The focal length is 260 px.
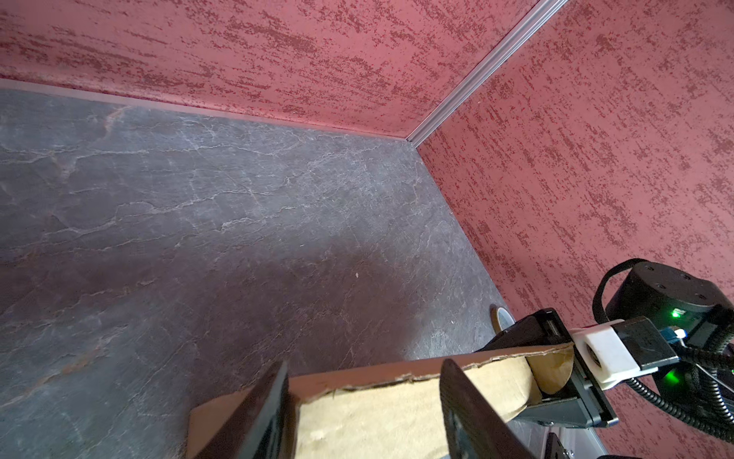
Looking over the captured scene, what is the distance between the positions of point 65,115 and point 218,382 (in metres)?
0.293

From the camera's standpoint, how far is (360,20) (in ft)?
1.283

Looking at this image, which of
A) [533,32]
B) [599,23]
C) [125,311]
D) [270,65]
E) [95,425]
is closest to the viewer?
[95,425]

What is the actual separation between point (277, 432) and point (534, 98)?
80.4cm

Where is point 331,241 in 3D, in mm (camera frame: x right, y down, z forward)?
(-51, 21, 406)

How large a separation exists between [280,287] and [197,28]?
0.300 metres

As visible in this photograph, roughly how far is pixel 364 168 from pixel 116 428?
492mm

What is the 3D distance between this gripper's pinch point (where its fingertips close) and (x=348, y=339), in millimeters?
267

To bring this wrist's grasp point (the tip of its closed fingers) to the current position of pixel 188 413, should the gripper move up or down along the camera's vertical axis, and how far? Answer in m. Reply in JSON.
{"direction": "down", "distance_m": 0.095}

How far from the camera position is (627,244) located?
0.578 m

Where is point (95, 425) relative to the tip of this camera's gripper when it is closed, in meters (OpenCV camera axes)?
(-0.192, 0.081, 0.090)

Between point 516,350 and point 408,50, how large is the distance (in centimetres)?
50.2

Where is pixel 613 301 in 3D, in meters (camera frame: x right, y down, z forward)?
(0.269, 0.074, 0.278)

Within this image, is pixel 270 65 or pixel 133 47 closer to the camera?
pixel 133 47

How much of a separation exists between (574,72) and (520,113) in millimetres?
122

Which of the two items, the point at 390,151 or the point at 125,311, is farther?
the point at 390,151

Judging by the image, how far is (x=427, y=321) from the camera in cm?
46.3

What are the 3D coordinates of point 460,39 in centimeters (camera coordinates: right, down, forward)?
(20.7, -37.7, 55.4)

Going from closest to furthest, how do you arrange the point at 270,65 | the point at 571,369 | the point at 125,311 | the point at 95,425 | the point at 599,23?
1. the point at 95,425
2. the point at 125,311
3. the point at 571,369
4. the point at 270,65
5. the point at 599,23

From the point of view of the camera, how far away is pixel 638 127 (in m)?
0.539

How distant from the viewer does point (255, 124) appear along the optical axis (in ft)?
1.380

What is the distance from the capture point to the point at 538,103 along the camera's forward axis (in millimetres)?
639

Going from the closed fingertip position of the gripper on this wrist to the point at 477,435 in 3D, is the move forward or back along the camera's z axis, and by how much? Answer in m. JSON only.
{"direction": "back", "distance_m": 0.029}

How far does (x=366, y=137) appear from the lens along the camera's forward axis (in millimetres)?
631

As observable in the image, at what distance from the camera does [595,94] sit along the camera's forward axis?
0.573 metres

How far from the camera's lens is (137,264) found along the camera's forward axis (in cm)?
24.1

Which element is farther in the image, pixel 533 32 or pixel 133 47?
pixel 533 32
